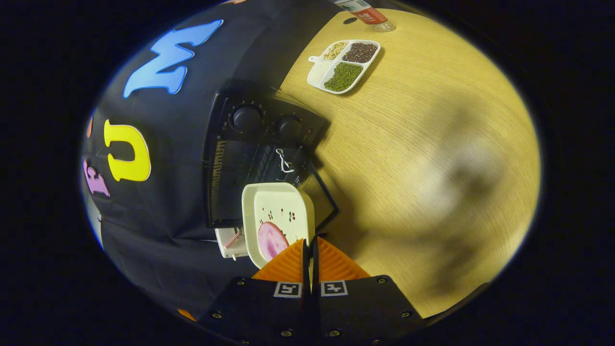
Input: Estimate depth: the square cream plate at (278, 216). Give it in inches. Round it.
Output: 8
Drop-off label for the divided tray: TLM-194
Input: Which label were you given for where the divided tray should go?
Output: The divided tray should go to TLM-194.
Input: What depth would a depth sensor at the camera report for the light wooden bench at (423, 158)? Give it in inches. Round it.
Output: 5
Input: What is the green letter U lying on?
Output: The U is yellow; it's on dark fabric.
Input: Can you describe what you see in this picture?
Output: My gripper is over a cream dish beside a black appliance with knobs, on a light wooden surface with a divided white tray, next to a dark covering with colorful letters.
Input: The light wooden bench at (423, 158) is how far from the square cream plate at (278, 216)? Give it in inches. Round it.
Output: 8
